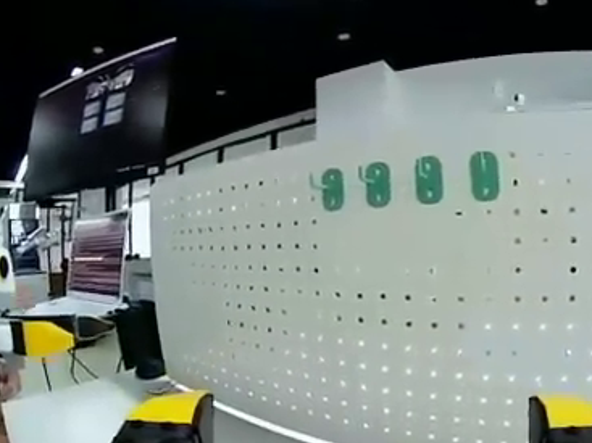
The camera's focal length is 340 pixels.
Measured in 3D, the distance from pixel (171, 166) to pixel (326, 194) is five hundred fifty-four centimetres.
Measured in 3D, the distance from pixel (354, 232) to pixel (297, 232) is seven centimetres.
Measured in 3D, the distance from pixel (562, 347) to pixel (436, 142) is twenty-two centimetres.
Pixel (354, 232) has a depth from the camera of thirty-four centimetres.
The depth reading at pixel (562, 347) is twenty-one centimetres.
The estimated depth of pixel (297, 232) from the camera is thirty-eight centimetres.
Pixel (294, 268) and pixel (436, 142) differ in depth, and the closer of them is pixel (436, 142).
